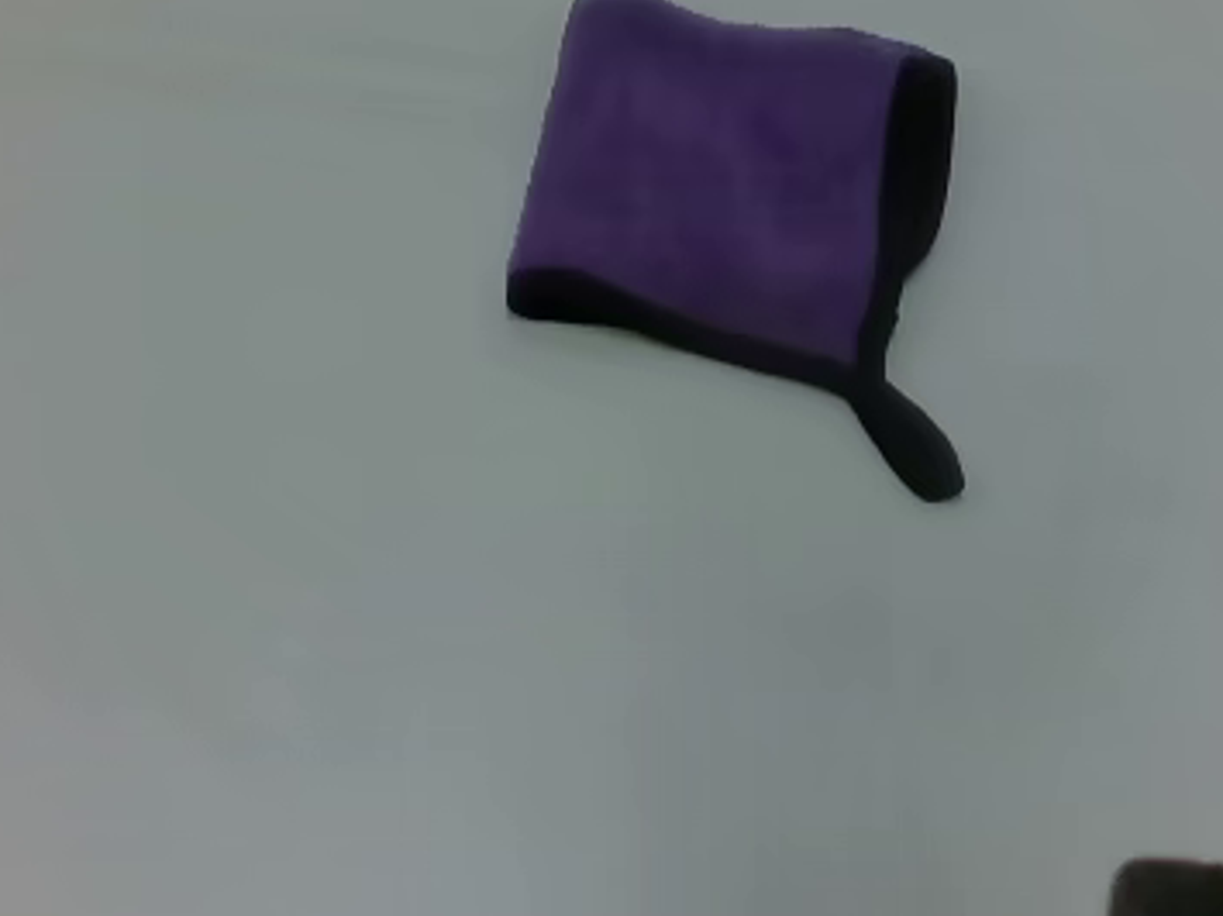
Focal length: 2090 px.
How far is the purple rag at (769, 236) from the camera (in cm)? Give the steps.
True size ≈ 11.0 cm
Endpoints: (530, 179), (912, 270)
Apparent size = √((912 - 530)² + (270 - 179)²) = 393 px
Distance from the camera = focal length · true size / apparent size = 2090 · 11.0 / 393 = 58.5 cm
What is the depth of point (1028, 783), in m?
0.514
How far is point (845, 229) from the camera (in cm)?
57.9
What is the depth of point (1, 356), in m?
0.577
